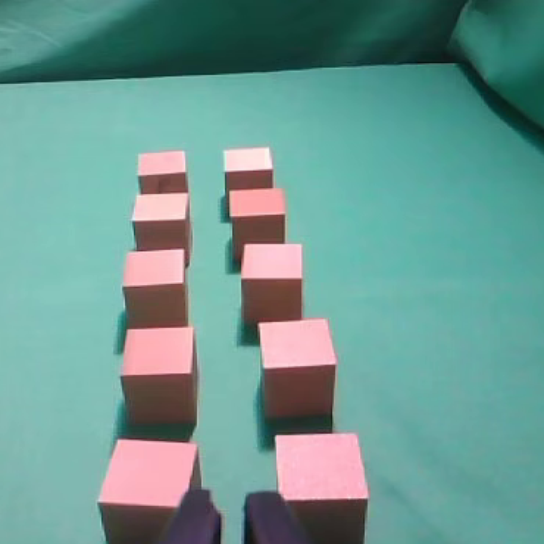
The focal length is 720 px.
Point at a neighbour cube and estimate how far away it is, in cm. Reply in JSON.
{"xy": [159, 368], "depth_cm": 30.0}
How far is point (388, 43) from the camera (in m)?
0.68
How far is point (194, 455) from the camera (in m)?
0.26
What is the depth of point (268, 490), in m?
0.28
